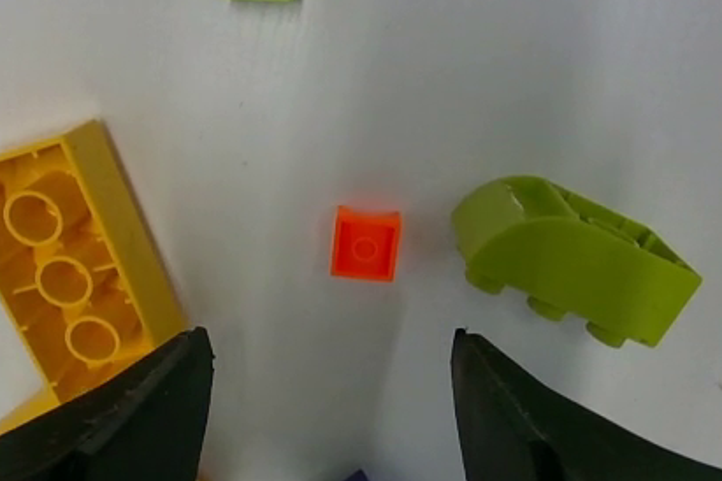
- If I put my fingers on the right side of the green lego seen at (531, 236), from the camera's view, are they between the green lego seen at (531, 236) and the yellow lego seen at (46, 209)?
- no
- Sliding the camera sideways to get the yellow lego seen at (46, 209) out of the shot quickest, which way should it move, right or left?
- right
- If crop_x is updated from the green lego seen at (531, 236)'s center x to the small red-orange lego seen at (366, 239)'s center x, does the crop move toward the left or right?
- left
